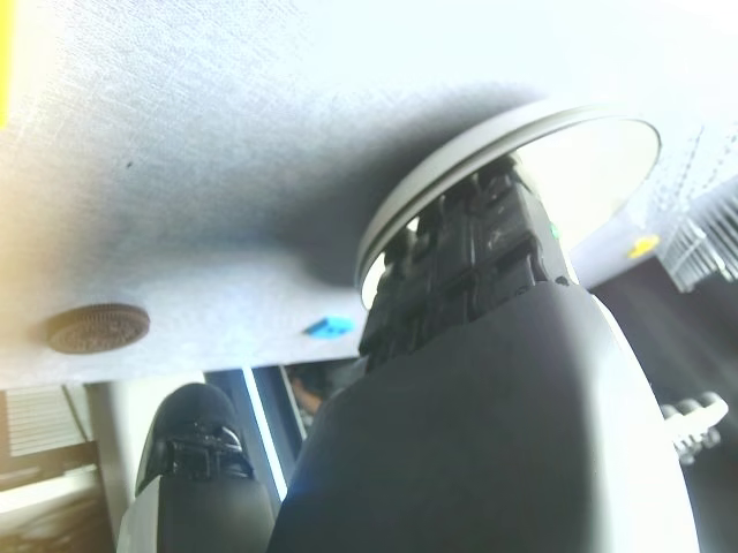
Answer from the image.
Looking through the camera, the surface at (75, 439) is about 58.3 cm away.
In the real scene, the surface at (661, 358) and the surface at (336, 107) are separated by 100.5 cm, point to point.
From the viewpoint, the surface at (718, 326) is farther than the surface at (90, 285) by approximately 65.4 cm.
